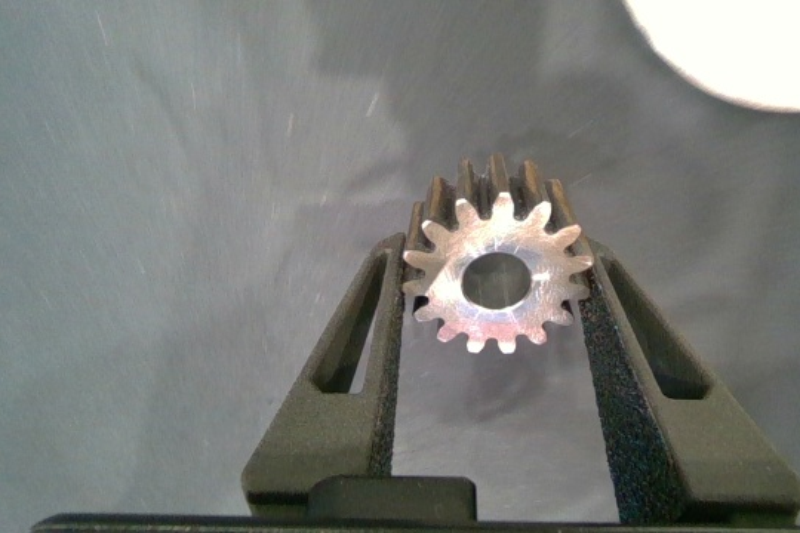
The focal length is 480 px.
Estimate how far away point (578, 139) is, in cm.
14.1
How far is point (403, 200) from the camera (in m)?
0.15
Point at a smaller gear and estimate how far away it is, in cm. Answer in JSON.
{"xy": [497, 277], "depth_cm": 10.9}
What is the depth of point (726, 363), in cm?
18.5
